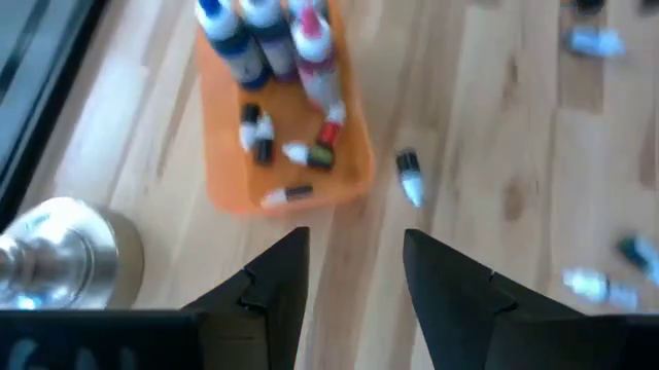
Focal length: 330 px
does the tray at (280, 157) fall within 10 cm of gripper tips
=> no
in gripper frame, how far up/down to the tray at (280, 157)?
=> 2.7 cm down
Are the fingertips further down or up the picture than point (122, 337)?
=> up
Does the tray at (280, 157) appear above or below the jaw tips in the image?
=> above
